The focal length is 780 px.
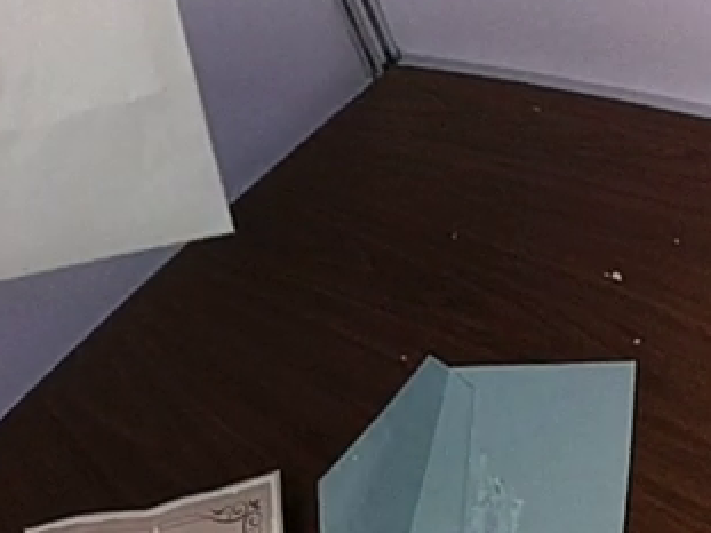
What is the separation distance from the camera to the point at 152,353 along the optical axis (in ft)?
1.907

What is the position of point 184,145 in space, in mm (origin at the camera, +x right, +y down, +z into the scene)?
(-51, -37, 229)

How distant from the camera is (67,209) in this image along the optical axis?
0.232m

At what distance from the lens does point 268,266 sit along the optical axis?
60.5 cm

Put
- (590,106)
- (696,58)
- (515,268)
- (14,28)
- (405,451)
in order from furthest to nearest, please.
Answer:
(590,106) > (696,58) > (515,268) > (405,451) > (14,28)

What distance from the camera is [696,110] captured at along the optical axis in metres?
0.560

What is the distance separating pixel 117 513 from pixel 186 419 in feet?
0.280

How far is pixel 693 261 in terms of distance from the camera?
450 millimetres

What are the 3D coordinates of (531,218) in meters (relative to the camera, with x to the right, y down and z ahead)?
(0.123, -0.034, 0.533)

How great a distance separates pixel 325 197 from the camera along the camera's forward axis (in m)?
0.647

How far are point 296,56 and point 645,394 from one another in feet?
1.711

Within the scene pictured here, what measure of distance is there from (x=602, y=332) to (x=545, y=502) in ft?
0.380

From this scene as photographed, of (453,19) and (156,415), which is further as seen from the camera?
(453,19)

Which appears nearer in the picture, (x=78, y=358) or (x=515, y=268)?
(x=515, y=268)

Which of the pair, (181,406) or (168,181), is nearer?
(168,181)

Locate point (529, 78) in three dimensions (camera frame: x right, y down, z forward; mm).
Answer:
(158, -171, 683)

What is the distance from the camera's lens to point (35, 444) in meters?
0.553

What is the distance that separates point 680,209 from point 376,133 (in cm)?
29.5

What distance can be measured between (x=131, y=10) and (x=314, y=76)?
60.2cm

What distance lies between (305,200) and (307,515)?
0.306 metres

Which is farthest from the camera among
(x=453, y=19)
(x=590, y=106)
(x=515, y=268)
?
(x=453, y=19)

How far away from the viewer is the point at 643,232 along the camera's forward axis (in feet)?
1.589

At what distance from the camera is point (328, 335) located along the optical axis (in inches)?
20.54
